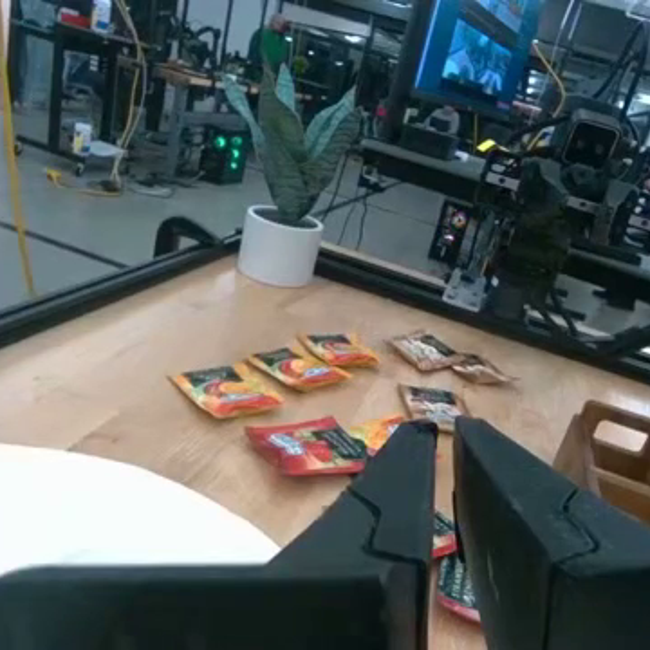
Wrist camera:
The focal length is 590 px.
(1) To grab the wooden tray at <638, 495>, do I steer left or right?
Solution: right
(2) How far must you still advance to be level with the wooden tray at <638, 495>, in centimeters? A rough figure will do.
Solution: approx. 22 cm
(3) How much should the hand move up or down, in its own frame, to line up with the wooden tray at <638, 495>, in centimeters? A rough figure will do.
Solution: down by 17 cm
